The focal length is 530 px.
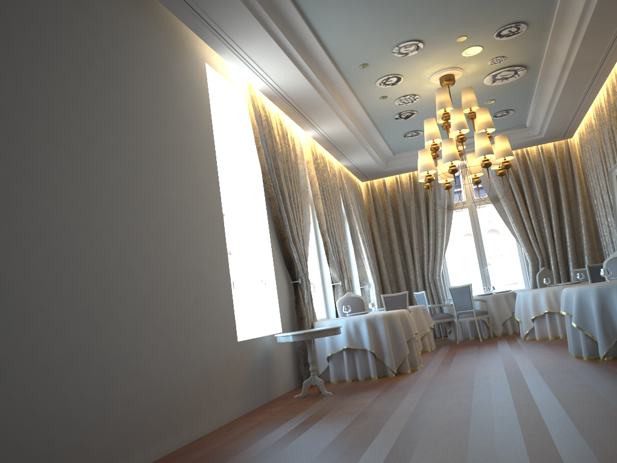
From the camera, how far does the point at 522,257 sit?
41.5ft

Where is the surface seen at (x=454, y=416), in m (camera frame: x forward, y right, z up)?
(4.23, 1.16, -1.46)

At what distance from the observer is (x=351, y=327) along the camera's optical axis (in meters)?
7.16

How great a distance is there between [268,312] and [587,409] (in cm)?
424

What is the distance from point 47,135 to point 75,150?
0.26 m

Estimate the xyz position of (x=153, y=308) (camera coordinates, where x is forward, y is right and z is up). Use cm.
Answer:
(448, -130, -64)

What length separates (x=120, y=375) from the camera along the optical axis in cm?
395

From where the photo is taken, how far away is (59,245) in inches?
142

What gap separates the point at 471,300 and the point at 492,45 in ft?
15.8

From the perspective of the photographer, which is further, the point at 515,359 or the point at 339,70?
the point at 339,70

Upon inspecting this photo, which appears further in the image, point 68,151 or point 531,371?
point 531,371

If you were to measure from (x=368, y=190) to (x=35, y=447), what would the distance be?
1114 centimetres

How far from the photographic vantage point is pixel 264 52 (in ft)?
20.8

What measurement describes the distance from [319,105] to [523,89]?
12.8ft

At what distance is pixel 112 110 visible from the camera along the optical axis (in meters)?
4.45

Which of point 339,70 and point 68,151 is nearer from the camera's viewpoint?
point 68,151

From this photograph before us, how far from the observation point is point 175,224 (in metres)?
5.06

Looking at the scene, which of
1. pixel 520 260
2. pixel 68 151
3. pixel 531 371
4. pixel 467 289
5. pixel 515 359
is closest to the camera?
pixel 68 151

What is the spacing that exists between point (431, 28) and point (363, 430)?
5075mm

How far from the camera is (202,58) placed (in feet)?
20.7

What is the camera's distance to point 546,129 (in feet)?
36.9

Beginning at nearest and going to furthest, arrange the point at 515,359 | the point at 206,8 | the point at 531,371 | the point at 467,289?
1. the point at 206,8
2. the point at 531,371
3. the point at 515,359
4. the point at 467,289

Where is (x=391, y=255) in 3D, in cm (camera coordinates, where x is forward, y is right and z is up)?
(1340, 208, -60)
